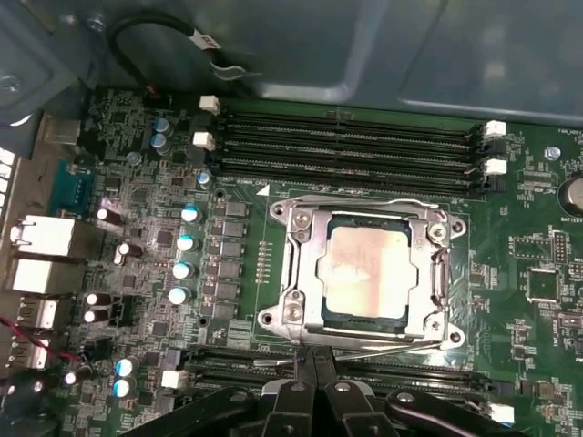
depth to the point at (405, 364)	175 millimeters.
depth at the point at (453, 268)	186 millimeters.
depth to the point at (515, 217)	191 millimeters.
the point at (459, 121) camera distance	198 millimeters.
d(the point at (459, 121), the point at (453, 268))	81 millimeters.
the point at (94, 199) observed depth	192 millimeters.
